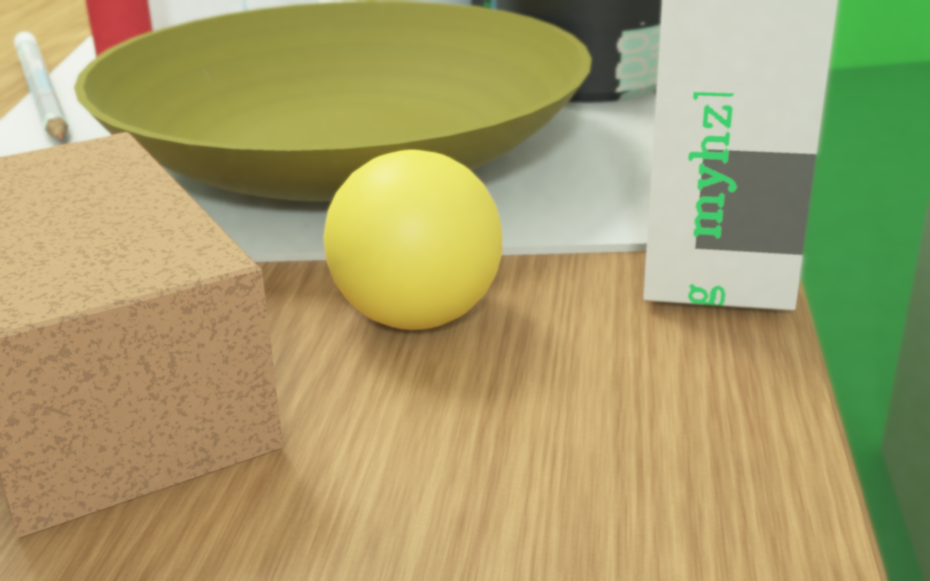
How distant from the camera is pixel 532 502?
21.7 centimetres

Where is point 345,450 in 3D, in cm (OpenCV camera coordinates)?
(-2.5, 3.4, 23.4)

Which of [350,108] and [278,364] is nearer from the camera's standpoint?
[278,364]

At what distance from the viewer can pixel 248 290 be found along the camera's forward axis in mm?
214

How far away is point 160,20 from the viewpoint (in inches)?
19.74

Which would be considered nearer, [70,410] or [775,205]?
[70,410]

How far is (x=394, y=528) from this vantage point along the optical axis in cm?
21.1

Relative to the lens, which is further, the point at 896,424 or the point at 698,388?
the point at 896,424

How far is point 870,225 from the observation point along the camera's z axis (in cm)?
211.6

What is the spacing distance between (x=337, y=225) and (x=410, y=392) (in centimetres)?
4.3

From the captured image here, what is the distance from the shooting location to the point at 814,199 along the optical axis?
2232 millimetres

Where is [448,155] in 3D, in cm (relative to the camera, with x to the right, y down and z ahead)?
(-0.5, -3.8, 30.8)

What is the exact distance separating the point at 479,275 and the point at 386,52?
196 millimetres

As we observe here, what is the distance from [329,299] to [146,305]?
0.303 feet

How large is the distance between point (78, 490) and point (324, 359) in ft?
0.233

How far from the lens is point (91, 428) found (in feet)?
0.685

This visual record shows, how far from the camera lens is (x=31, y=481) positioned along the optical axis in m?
0.207
